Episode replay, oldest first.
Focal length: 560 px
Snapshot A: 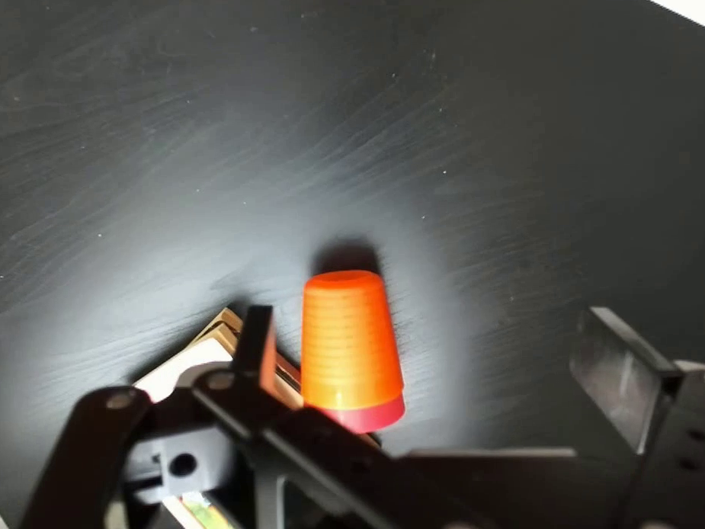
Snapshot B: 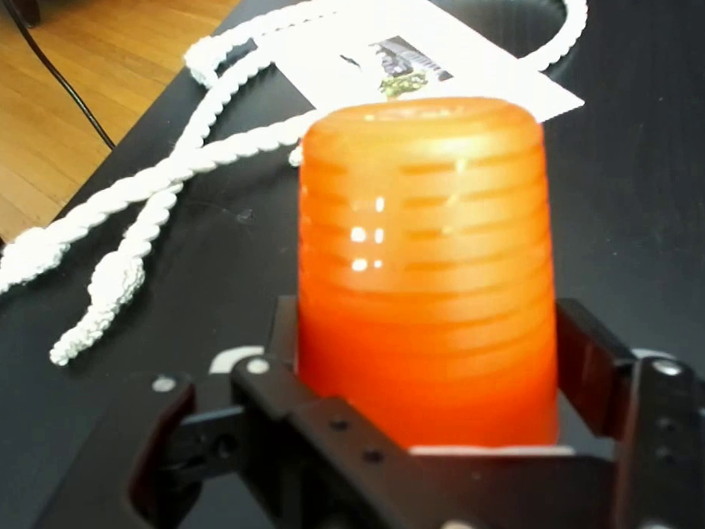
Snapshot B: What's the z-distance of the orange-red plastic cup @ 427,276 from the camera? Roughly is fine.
128 millimetres or so.
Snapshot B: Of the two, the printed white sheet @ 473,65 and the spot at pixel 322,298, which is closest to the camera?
That's the spot at pixel 322,298.
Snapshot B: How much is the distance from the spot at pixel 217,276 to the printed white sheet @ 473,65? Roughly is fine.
I'd say 216 millimetres.
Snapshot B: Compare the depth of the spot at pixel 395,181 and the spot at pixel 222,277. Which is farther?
The spot at pixel 222,277 sits farther back.
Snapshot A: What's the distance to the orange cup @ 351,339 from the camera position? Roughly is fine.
The orange cup @ 351,339 sits about 379 millimetres away.
